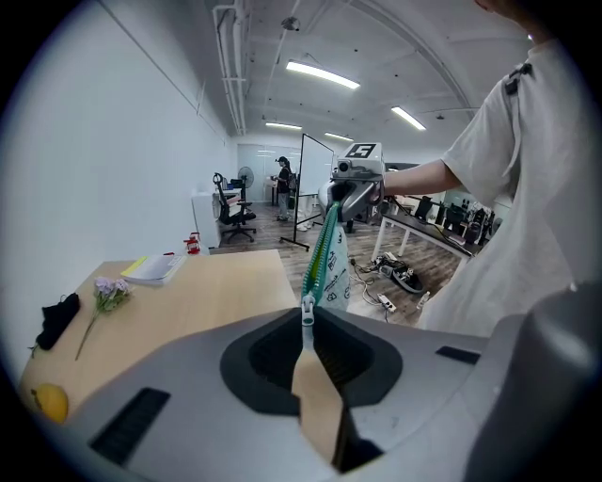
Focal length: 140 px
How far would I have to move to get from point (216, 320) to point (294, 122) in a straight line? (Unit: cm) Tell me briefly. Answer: Straight-line distance, point (216, 320) to point (294, 122): 576.3 cm.
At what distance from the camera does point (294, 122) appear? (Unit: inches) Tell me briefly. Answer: Relative to the camera, point (294, 122) sits at a depth of 163.9 in.
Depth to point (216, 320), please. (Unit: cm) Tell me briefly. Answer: The distance between the lens and point (216, 320) is 30.6 cm.
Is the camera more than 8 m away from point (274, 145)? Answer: Nope
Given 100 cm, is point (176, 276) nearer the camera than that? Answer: Yep
